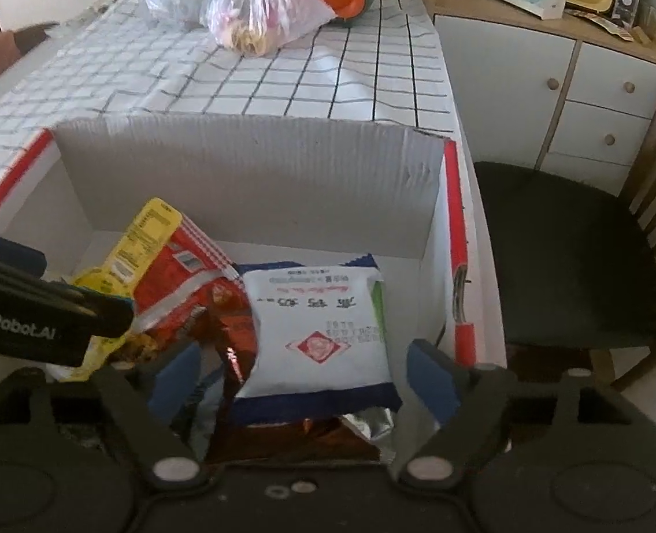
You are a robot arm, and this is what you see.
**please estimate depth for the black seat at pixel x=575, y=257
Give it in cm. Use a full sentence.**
The depth of the black seat at pixel x=575, y=257 is 72.9 centimetres.

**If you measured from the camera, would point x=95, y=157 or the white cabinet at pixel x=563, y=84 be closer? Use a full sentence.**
In this photo, of point x=95, y=157 and the white cabinet at pixel x=563, y=84, the one closer to the camera is point x=95, y=157.

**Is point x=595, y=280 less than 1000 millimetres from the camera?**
yes

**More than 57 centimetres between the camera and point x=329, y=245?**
no

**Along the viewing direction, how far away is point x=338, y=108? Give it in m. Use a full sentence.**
Point x=338, y=108 appears at a camera distance of 0.445 metres.

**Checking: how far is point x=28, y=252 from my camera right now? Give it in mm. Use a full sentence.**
Point x=28, y=252 lies at roughly 183 millimetres from the camera.

